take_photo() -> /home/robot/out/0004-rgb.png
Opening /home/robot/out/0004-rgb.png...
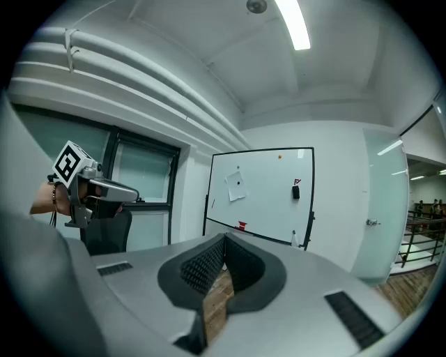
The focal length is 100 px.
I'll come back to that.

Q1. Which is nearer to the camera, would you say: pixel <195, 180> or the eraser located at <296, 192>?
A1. the eraser located at <296, 192>

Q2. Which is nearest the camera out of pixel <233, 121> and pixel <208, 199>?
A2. pixel <208, 199>

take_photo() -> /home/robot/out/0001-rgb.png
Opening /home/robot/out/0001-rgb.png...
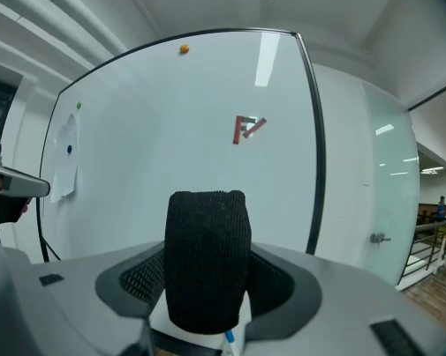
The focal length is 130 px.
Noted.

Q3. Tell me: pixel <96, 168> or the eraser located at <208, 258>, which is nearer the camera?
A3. the eraser located at <208, 258>

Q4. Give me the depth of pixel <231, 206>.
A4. 0.09 m

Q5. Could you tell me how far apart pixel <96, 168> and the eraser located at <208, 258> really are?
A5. 0.40 m

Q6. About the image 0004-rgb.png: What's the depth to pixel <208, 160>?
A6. 1.66 m

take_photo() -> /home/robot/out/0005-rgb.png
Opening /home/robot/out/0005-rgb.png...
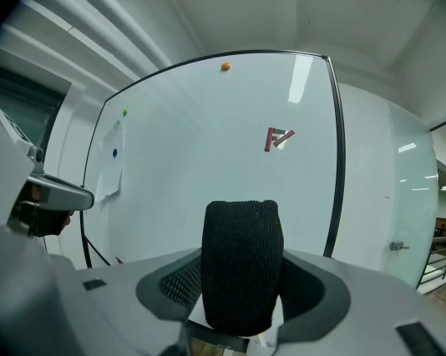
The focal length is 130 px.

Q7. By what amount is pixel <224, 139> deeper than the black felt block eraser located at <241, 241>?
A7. 0.21 m

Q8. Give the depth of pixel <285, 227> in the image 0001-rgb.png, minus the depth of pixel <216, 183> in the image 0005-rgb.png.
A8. -0.06 m

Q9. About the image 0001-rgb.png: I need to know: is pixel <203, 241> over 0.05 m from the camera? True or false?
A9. true

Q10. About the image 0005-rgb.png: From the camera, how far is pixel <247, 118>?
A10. 0.28 m

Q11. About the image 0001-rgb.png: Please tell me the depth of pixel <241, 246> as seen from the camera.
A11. 0.08 m

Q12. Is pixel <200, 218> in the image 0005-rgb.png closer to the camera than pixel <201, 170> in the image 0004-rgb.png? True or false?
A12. true

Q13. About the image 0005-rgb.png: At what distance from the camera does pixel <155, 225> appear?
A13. 0.33 m

